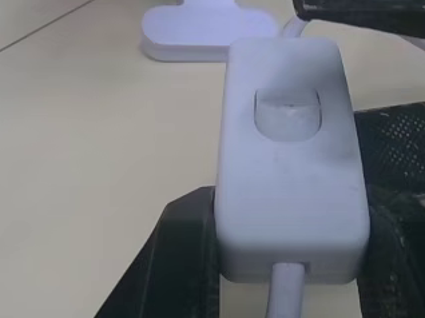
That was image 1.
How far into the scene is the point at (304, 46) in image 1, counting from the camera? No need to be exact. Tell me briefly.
It's 4 inches away.
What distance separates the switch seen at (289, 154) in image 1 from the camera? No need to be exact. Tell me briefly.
Estimated at 3 inches.
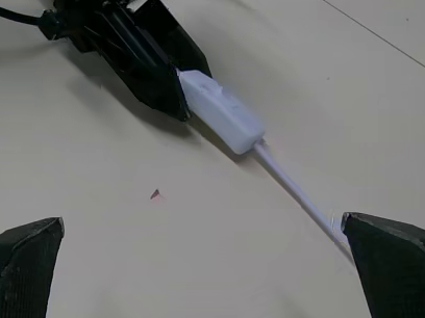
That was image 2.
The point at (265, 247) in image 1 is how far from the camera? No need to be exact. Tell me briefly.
The point at (265, 247) in image 1 sits about 3 inches away.
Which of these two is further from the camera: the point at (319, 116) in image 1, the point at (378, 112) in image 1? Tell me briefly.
the point at (378, 112) in image 1
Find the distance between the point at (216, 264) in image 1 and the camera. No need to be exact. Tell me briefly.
Roughly 3 inches.
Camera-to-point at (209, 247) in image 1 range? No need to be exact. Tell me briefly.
Roughly 3 inches from the viewpoint.
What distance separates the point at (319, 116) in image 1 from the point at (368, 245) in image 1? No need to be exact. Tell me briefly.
1 inch or so.
